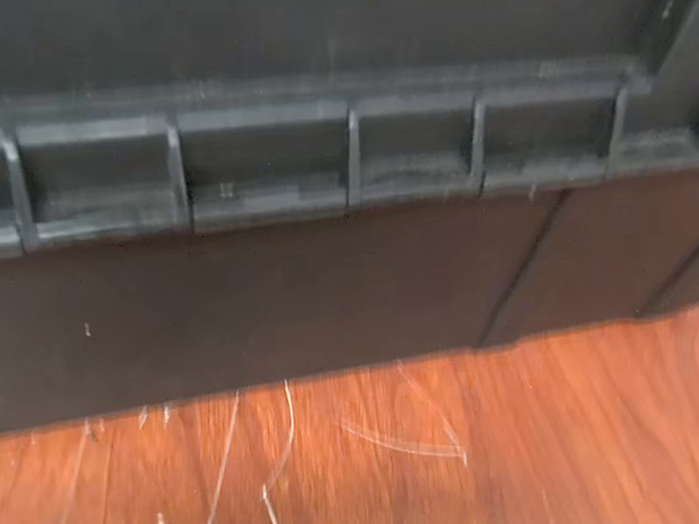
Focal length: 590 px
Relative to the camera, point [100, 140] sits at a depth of 0.09 m.
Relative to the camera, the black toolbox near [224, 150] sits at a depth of 0.10 m.
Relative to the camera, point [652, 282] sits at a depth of 0.21 m.
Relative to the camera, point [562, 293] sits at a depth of 0.20 m.
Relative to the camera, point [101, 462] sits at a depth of 0.17 m.
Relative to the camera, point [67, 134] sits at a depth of 0.09 m.
